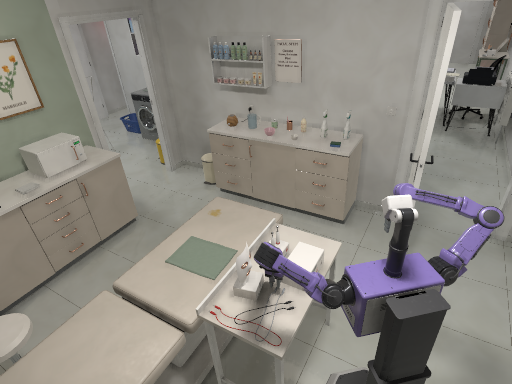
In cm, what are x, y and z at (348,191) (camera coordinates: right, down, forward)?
(94.5, -0.5, 327.7)

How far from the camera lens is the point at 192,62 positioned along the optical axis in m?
3.963

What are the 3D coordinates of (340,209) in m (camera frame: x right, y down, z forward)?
(0.872, 0.181, 3.311)

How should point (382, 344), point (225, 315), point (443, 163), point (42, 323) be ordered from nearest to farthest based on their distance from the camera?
point (382, 344) → point (225, 315) → point (42, 323) → point (443, 163)

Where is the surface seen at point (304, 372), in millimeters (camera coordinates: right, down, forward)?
(326, 1213, 2156)

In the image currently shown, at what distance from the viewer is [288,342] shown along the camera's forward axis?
1.487 meters

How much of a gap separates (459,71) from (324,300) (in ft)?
32.869

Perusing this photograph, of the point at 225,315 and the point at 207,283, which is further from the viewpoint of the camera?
the point at 207,283

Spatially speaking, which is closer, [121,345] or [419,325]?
[419,325]

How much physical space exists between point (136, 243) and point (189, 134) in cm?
184.4

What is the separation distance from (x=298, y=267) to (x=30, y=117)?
9.938ft

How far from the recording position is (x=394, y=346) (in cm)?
115.9

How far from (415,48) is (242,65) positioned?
1768 millimetres

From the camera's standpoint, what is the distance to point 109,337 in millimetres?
1723

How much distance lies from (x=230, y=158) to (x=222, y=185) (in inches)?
17.54

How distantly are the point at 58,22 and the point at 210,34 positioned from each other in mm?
1494

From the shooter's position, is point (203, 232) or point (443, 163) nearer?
point (203, 232)

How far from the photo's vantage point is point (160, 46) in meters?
4.095

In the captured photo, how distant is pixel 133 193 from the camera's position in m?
4.307

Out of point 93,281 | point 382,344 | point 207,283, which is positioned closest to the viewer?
point 382,344

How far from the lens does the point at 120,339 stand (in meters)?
1.709

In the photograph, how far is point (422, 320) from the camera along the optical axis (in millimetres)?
1100

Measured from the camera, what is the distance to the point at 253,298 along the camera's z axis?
66.67 inches
